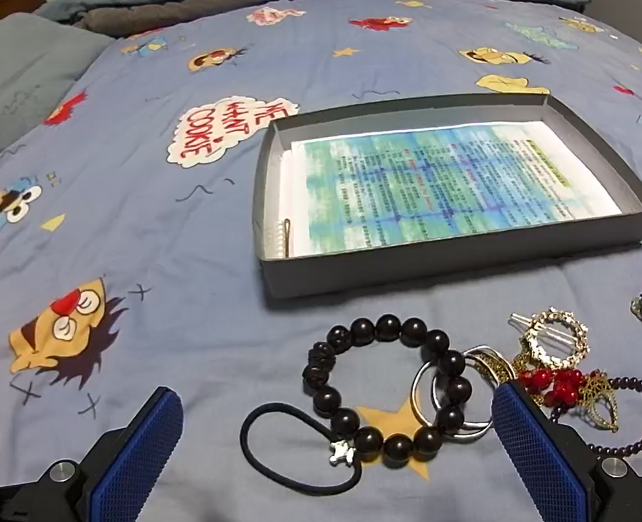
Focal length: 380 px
(1) Between the shallow grey box located at <450, 259> and the red bead charm located at <556, 384>, what's closest to the camera?
Solution: red bead charm
(2) Between the spot at pixel <510, 435> and the blue cartoon-print bedspread located at <120, 256>, what's closest to the camera?
Solution: spot at pixel <510, 435>
(3) Between the small hair pin located at <286, 237> and the spot at pixel <314, 114>, what's closest to the camera?
Solution: small hair pin located at <286, 237>
(4) Between the spot at pixel <183, 290> and the spot at pixel <404, 112>, what's closest to the camera?
Solution: spot at pixel <183, 290>
(5) Between the spot at pixel <596, 425> and the spot at pixel <190, 166>, what's closest to the camera?
Solution: spot at pixel <596, 425>
(6) Distance of the spot at pixel <178, 225> from the lens (m)? Just the number.
Solution: 0.308
(7) Give an estimate of the distance between the blue cartoon-print bedspread located at <120, 256> and the small hair pin located at <286, 237>. Report lengths in m. Just the number.
Solution: 0.144
